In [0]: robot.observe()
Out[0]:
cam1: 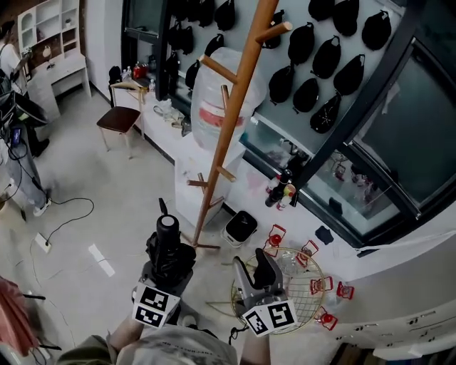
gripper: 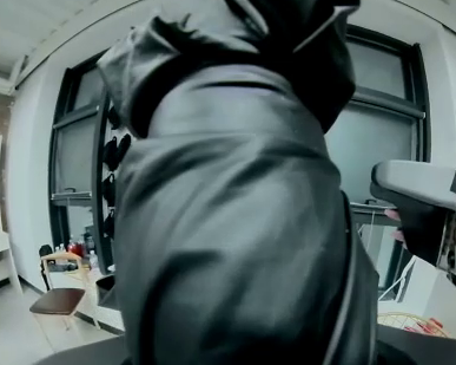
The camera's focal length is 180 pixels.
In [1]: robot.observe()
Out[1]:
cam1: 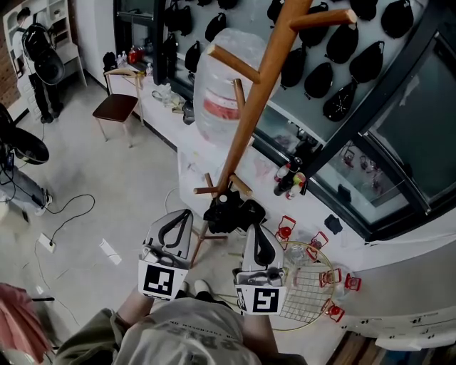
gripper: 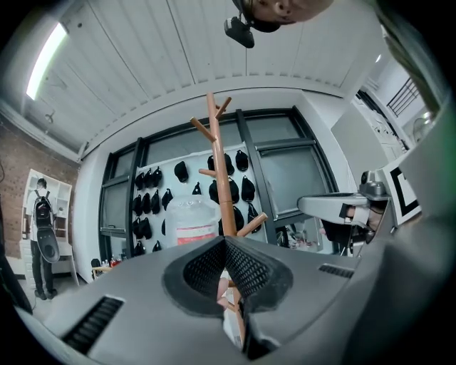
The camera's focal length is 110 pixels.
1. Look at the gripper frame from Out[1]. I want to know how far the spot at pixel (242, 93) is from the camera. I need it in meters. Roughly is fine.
It's 1.13 m away.
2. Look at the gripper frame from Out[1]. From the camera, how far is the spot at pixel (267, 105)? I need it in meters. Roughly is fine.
It's about 1.32 m away.
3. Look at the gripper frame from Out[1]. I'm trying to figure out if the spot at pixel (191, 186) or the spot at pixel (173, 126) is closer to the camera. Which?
Closer: the spot at pixel (191, 186)
